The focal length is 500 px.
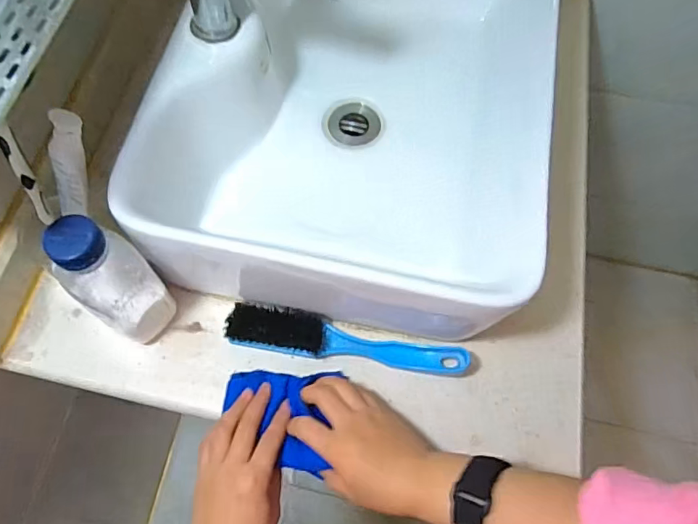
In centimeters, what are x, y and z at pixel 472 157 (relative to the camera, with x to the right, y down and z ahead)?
(12.6, -10.8, 53.6)

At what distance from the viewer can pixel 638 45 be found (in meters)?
1.149

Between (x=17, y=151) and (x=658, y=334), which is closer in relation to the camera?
(x=17, y=151)

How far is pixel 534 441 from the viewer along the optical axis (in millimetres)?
472

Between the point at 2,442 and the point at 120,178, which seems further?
the point at 2,442

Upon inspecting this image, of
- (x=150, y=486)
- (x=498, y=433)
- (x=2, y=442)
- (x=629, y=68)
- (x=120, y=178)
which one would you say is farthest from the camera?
(x=629, y=68)

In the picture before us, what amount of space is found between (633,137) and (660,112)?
75 millimetres

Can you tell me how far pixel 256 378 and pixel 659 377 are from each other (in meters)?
1.201

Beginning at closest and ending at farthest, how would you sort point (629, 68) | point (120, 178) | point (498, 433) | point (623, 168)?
point (120, 178) → point (498, 433) → point (629, 68) → point (623, 168)

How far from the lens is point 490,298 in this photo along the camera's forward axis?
1.300 ft

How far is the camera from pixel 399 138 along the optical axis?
573mm

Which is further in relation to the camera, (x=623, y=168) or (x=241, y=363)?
(x=623, y=168)

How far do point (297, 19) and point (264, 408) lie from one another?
46.2 cm

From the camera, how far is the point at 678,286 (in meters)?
1.336

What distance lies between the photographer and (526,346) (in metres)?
0.513

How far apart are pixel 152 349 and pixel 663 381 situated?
127.8cm

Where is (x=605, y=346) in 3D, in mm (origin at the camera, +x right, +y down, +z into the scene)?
(582, 193, 1206)

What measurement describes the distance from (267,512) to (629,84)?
1.212 m

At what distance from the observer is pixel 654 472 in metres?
1.128

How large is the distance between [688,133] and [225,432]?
1.225 m

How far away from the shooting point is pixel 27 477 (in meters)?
0.568

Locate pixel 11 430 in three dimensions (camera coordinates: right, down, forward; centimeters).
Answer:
(-37.2, 18.6, 52.8)

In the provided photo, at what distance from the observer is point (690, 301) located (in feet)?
4.371
